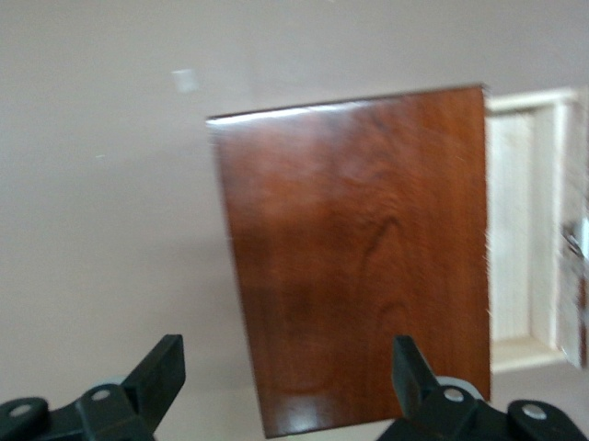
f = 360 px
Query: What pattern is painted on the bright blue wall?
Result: The wall is plain beige-gray, not blue.
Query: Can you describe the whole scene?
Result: A glossy reddish-brown wooden panel, apparently an open cabinet door, stands out against a plain beige-gray wall. To its right is a pale wooden interior with a metal fitting near the edge. Two black gripper fingers reach in from the bottom, and the image is slightly blurry.
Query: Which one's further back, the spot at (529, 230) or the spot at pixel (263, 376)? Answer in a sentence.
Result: I'd go with the spot at (529, 230).
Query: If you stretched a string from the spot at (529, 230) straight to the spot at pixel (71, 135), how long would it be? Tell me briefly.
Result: 64.9cm
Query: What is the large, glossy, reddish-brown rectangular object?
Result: It is a polished wooden panel that looks like a cabinet door.
